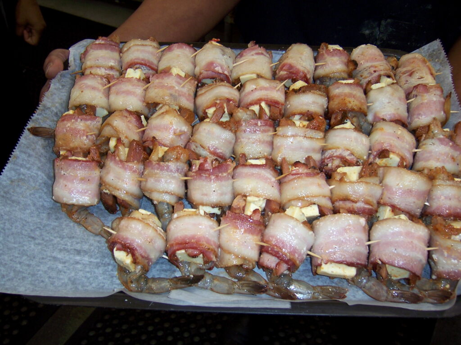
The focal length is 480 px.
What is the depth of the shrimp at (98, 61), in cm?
56.3
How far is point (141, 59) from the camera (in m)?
0.565
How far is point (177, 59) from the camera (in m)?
0.544
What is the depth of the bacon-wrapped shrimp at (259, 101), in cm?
56.4
